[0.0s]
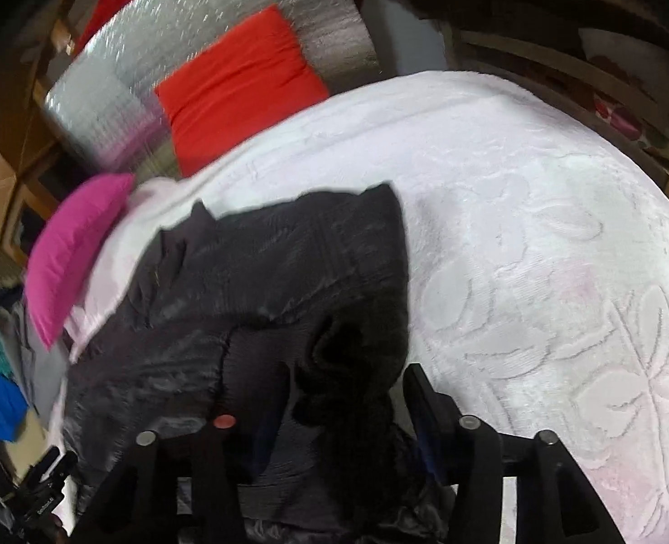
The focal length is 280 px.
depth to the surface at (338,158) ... 30.4 cm
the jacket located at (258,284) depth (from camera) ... 19.3 cm
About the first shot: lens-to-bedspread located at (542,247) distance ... 15.3 cm
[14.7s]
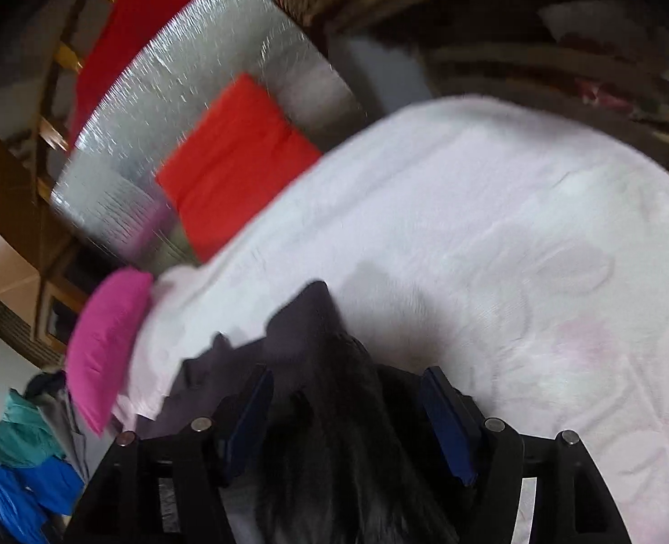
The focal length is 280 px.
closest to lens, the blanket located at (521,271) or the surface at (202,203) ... the blanket located at (521,271)
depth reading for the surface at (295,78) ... 62.0 cm
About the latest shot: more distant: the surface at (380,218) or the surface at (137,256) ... the surface at (137,256)
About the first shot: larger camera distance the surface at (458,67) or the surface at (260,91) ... the surface at (458,67)
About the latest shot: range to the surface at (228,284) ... 43.3 cm
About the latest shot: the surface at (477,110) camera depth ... 29.4 cm
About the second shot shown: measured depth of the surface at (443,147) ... 28.8 cm
